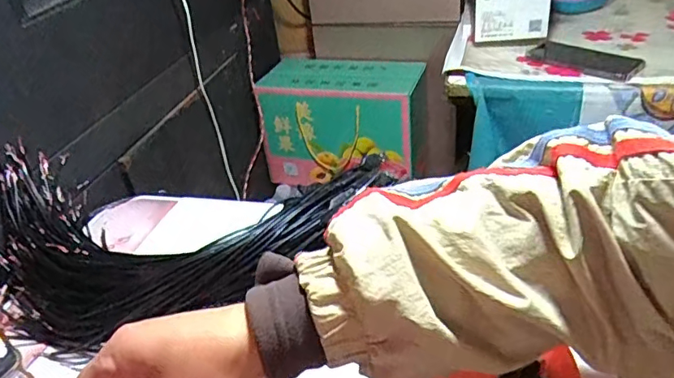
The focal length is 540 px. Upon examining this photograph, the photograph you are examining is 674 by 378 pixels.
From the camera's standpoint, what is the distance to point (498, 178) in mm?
316

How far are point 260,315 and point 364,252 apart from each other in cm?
6.6

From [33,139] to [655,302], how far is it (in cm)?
60.8

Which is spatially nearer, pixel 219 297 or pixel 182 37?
pixel 219 297

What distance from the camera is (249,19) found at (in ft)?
3.366

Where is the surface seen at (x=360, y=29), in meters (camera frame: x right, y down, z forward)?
(0.046, -0.316, 1.060)

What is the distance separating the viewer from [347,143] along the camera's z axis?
3.452 ft

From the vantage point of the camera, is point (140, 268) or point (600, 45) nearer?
point (140, 268)

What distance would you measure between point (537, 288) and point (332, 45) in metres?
0.909

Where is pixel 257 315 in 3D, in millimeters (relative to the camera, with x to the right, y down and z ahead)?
(-44, 69, 291)

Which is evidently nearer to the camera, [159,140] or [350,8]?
[159,140]

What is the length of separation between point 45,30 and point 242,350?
0.491 metres

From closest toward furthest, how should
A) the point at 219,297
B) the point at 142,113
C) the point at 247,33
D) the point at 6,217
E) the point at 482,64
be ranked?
1. the point at 219,297
2. the point at 6,217
3. the point at 142,113
4. the point at 482,64
5. the point at 247,33

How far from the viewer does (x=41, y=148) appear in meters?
0.607

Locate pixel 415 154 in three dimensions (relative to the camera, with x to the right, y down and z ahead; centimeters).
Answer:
(15.2, -6.7, 103.8)

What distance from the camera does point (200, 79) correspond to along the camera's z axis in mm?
883

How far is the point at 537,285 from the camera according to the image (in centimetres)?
30.5

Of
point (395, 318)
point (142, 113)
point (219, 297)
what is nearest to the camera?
point (395, 318)

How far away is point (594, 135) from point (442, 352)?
156mm

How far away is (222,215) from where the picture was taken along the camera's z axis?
657 mm

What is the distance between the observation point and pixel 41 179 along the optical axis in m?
0.596

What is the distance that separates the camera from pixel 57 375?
1.569 feet

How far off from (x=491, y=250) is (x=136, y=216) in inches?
19.35
